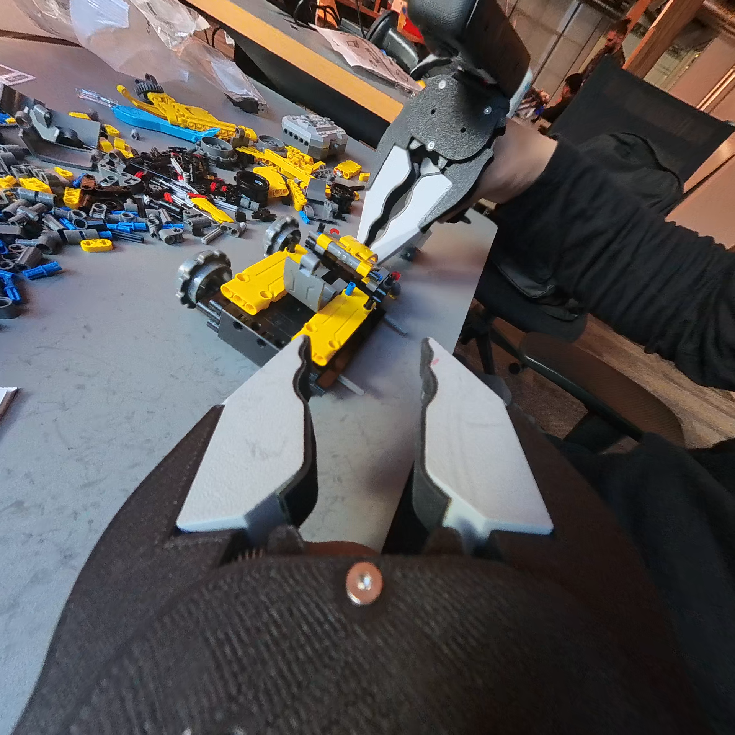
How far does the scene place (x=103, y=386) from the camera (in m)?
0.150

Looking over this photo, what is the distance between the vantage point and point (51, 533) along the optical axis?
0.368 feet

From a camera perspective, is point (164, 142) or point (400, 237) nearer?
point (400, 237)

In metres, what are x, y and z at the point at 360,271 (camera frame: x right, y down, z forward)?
(-0.005, -0.063, 0.203)

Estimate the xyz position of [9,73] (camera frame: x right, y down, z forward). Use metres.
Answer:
(-0.340, -0.279, 0.292)

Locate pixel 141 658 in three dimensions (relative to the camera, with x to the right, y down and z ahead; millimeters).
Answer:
(-31, 40, 42)

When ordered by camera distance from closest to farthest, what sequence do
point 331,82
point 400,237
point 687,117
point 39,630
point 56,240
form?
point 39,630
point 56,240
point 400,237
point 331,82
point 687,117

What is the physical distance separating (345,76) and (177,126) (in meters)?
0.346

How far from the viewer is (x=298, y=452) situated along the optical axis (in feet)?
0.253

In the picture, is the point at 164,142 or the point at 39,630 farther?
the point at 164,142

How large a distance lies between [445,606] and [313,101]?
797mm

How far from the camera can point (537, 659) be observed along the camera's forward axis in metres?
0.042

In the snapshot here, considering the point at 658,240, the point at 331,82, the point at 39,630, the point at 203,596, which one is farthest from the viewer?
the point at 331,82

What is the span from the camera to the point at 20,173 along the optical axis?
0.670 feet

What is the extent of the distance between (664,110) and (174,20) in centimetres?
130.7

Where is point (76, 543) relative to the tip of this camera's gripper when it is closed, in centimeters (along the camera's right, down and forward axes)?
(-10.6, 7.9, -3.9)

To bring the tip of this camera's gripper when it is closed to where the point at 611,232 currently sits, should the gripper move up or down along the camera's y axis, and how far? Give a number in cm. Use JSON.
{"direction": "up", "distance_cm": 11.6}

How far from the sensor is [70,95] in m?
0.308

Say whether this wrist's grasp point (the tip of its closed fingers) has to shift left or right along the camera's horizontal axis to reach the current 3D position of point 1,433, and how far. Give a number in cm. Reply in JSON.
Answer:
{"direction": "left", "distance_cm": 14.8}

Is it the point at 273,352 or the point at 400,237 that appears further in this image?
the point at 400,237

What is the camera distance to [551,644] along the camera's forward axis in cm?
4.4

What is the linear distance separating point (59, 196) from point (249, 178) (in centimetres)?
14.7

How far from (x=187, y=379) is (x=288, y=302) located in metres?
0.071

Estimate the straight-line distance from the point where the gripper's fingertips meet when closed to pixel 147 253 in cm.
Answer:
17.6

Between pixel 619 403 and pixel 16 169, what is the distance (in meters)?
0.600

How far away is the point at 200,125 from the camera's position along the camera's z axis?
0.336m

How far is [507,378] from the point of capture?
1.436 meters
